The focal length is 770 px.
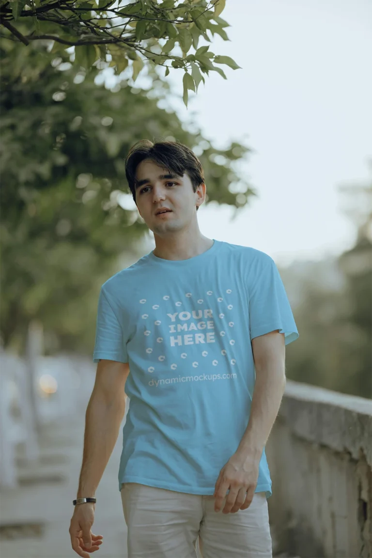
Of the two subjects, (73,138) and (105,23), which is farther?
(73,138)

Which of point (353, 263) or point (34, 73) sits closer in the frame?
point (34, 73)

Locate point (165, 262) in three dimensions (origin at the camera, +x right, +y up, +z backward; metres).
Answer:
(-0.08, 0.06, -2.84)

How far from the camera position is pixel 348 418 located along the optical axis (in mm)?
3932

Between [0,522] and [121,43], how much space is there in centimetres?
584

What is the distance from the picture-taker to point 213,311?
8.86 ft

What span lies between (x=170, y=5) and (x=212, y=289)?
41.8 inches

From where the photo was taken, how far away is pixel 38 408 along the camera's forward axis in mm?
19641

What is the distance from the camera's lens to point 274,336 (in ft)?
8.78

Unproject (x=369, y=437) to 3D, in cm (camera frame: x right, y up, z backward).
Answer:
(87, -75, -363)

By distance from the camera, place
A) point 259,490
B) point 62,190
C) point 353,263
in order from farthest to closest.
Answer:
point 353,263 → point 62,190 → point 259,490

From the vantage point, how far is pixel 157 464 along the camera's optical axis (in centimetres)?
263

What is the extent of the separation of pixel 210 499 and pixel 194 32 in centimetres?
171

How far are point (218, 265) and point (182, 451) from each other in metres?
0.67

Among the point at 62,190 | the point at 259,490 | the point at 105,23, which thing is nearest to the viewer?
the point at 259,490

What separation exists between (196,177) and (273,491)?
407 centimetres

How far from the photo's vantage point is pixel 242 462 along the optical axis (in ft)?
8.14

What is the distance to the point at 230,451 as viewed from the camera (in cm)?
259

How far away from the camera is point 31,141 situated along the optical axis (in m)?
5.46

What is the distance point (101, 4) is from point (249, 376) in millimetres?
1466

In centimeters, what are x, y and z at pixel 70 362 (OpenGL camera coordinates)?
(-440, -316, -2922)

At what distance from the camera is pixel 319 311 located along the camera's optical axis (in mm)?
58094
